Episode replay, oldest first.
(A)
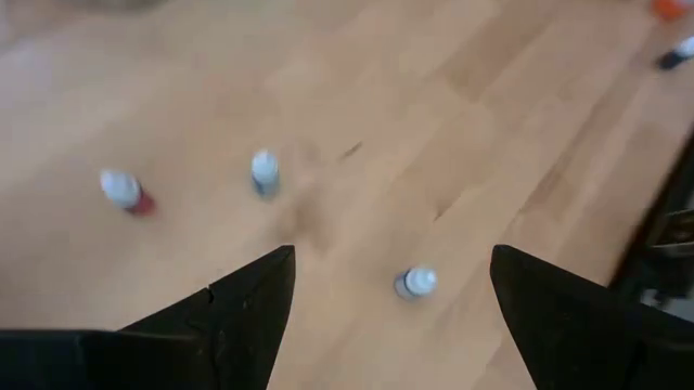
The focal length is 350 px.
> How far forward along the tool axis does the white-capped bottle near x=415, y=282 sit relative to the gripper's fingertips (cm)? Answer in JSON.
{"result_cm": 9.7}
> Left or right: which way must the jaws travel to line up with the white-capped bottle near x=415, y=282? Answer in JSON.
{"result": "right"}
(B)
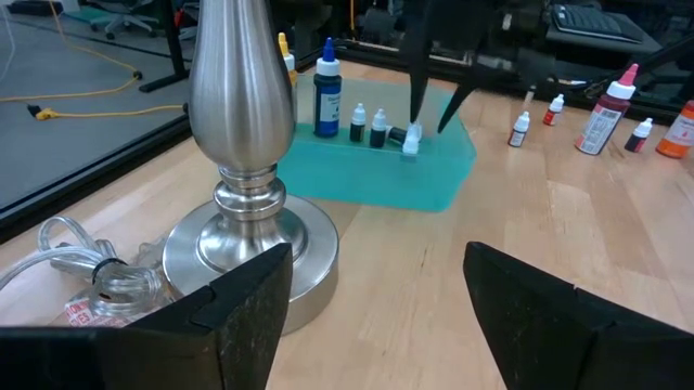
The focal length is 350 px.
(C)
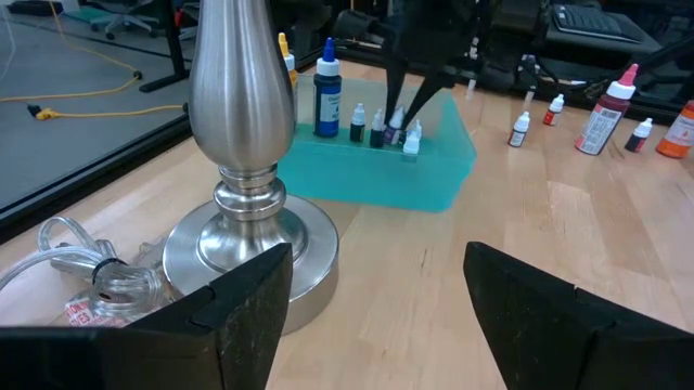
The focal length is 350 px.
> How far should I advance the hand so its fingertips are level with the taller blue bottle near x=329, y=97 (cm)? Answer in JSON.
{"result_cm": 35.0}
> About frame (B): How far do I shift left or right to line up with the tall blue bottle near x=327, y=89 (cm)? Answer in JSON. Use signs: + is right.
{"right_cm": -4.0}
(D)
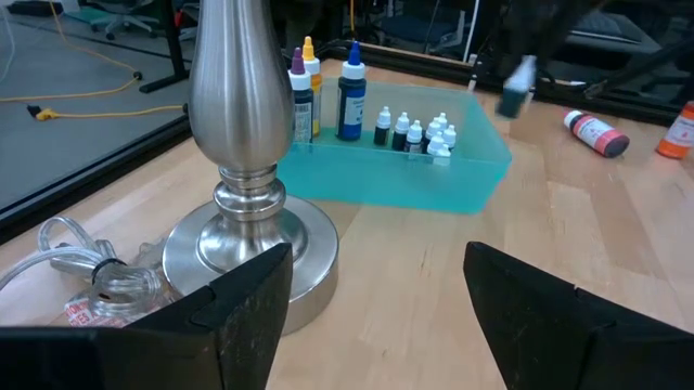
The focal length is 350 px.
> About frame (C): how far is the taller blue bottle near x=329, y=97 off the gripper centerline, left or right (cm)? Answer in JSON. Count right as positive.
{"right_cm": -3.7}
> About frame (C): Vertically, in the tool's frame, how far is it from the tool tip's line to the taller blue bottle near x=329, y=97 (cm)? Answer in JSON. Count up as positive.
{"up_cm": 2.6}
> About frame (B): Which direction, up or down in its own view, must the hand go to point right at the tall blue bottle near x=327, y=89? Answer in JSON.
{"result": "up"}
